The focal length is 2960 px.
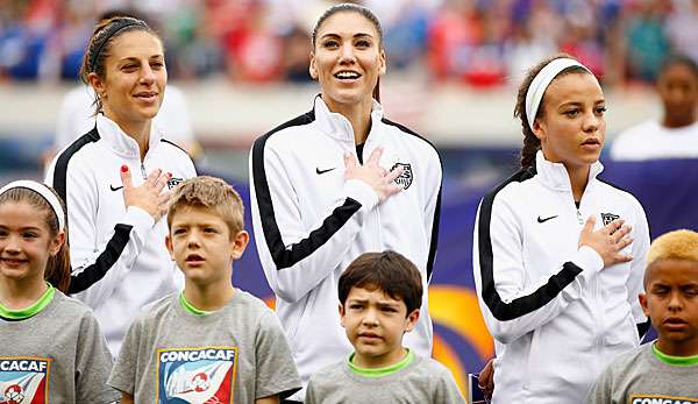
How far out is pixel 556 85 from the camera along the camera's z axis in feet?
37.6

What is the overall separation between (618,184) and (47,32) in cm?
1567

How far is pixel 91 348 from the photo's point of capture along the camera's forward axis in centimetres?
1094

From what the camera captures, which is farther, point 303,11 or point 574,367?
point 303,11

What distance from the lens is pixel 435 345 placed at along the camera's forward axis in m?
16.5

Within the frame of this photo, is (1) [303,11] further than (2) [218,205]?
Yes

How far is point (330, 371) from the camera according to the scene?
1051 centimetres

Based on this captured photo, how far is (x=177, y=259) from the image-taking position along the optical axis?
1057cm

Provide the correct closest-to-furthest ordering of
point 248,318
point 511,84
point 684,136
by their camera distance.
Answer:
point 248,318 < point 684,136 < point 511,84

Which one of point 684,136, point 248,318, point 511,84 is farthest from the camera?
point 511,84

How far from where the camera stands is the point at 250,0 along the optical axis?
106 feet

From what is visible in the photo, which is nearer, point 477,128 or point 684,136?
point 684,136

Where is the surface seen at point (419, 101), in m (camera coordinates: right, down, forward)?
(0.72, -1.02, 30.31)

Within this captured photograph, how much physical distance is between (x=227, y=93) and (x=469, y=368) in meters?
15.4

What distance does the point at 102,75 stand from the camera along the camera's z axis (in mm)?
12023

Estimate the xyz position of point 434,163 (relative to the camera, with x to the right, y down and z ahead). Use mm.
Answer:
(345, -155, 11953)

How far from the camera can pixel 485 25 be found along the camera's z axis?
3091cm

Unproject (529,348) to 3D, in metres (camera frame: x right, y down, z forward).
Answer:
(0.68, 0.55, 11.13)

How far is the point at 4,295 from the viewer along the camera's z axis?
11.1m

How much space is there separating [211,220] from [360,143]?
4.34 feet

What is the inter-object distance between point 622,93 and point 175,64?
17.1 ft

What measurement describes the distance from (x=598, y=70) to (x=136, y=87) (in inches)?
694

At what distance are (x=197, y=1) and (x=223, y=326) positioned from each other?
2263cm
